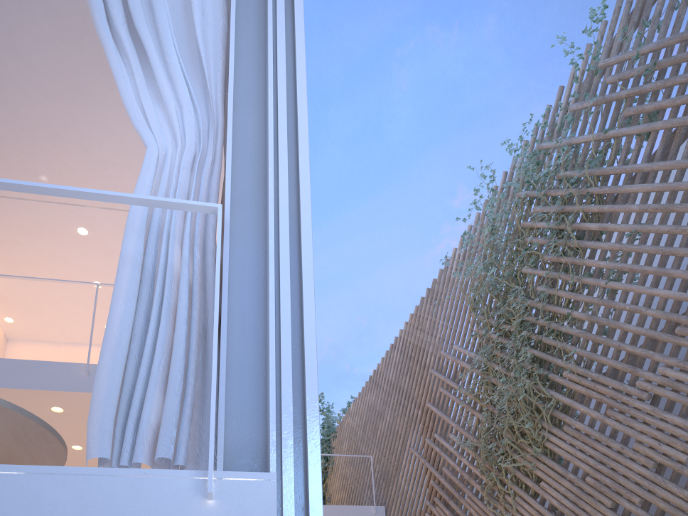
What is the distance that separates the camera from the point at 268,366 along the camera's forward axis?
986 mm

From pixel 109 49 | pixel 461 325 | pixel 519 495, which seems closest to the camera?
pixel 109 49

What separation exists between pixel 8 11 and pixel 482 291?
8.84 feet

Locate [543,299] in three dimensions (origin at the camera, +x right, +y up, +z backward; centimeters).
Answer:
(108, -22, -332)

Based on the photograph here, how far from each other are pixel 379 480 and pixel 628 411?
3.09m

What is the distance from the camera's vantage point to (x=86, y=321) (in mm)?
4310

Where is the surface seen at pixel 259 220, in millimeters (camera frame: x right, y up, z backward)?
(-166, 66, -1260)

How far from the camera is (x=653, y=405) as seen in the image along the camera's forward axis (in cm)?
239

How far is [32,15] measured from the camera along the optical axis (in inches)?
114

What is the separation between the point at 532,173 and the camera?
3695 mm

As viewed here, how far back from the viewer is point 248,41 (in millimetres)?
1611

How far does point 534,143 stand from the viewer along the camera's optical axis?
3.91 meters

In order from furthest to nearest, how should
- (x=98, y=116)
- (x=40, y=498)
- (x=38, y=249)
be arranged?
(x=38, y=249) > (x=98, y=116) > (x=40, y=498)

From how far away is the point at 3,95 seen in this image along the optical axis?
312cm

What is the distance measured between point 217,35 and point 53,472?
118 centimetres

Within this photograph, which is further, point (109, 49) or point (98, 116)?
point (98, 116)

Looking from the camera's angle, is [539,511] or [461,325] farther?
[461,325]

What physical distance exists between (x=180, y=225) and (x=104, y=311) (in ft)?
10.8

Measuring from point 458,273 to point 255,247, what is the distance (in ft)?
11.1

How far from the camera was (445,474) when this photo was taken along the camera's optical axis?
154 inches

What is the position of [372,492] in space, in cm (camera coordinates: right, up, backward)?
(28, -208, -515)

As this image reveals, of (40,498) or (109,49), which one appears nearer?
(40,498)

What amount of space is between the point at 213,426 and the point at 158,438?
155mm
